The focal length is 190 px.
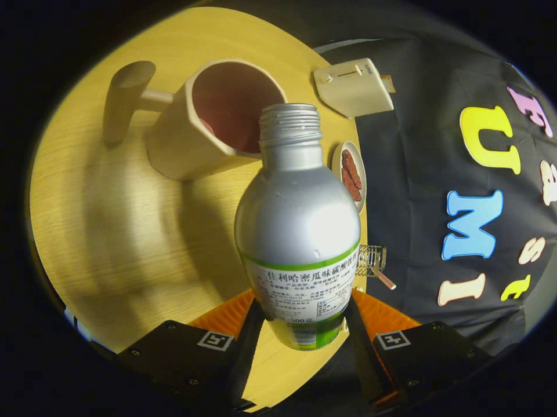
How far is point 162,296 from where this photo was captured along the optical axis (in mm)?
158

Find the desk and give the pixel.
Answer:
(122,231)

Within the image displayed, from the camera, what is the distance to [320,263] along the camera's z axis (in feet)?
0.244

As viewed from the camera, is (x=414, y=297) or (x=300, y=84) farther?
(x=414, y=297)

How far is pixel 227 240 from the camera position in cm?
22.9

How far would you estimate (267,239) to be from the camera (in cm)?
7.5

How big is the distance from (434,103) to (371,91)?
16.63 inches

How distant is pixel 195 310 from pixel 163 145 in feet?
0.672

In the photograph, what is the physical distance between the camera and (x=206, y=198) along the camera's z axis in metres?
0.213

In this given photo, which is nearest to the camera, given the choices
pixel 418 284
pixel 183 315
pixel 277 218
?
pixel 277 218

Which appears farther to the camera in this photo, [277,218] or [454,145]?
[454,145]

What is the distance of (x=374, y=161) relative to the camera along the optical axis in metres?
0.623

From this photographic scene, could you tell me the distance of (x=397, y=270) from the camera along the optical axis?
2.047 feet

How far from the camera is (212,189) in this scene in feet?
0.715

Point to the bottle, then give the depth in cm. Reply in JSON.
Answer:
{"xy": [297, 231], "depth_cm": 7.2}

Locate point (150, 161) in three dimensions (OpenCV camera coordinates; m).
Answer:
(-0.139, -0.058, 0.164)

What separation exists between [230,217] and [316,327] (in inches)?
6.94

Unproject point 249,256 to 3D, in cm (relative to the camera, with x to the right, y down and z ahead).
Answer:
(-1.3, 2.5, 8.3)

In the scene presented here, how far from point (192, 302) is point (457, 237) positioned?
0.805m
